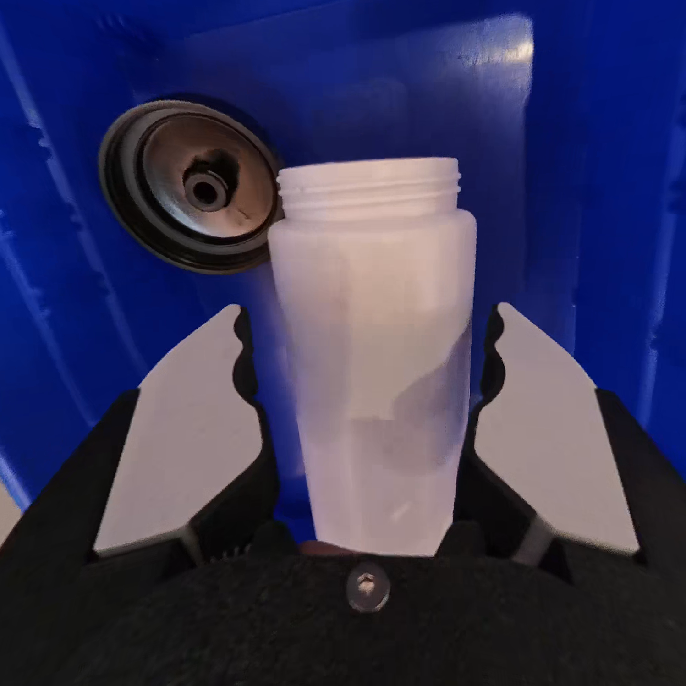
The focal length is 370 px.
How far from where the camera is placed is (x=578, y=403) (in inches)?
3.11

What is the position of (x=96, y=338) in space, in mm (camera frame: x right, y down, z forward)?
(-86, -2, 138)

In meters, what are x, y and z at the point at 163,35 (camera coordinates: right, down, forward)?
(-0.069, -0.120, 0.146)

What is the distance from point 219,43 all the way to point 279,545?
0.179m

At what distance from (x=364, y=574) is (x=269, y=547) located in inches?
0.61

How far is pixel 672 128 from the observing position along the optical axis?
9.9 cm

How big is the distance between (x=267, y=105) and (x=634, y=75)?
13.4 cm

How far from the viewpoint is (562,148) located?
0.469 ft

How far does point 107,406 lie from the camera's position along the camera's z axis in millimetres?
141

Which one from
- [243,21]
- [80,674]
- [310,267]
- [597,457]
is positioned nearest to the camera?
[80,674]

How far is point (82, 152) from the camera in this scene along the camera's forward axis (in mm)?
136

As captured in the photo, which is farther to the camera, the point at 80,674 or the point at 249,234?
the point at 249,234

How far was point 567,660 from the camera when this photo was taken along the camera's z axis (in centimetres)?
4.2

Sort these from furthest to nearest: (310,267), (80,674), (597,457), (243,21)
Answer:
(243,21) → (310,267) → (597,457) → (80,674)

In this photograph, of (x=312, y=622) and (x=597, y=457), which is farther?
(x=597, y=457)

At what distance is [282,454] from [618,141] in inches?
8.67

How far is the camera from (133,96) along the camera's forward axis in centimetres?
16.0

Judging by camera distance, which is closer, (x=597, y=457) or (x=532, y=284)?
(x=597, y=457)

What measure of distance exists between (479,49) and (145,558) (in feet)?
0.603

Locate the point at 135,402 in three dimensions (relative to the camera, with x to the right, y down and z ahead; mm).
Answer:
(-46, 13, 88)

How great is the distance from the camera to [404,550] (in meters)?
0.147

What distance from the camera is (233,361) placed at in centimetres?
9.7

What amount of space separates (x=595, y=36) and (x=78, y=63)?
0.187 metres
